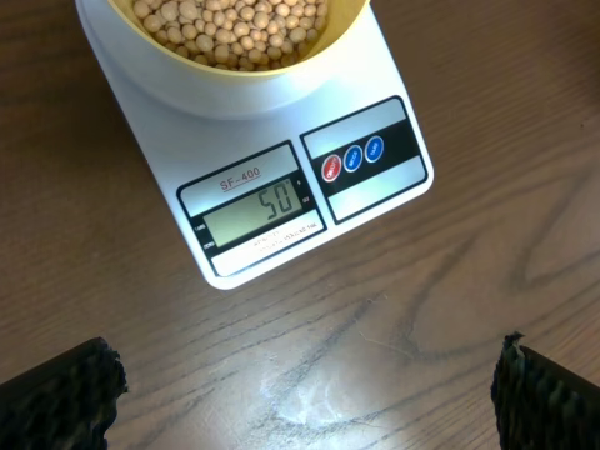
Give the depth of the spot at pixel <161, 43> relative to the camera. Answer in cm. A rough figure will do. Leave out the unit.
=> 18
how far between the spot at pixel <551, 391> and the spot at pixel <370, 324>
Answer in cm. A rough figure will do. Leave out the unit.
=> 18
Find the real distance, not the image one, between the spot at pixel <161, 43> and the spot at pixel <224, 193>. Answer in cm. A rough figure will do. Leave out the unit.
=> 8
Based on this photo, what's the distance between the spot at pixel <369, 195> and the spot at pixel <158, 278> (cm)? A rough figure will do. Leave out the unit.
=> 13
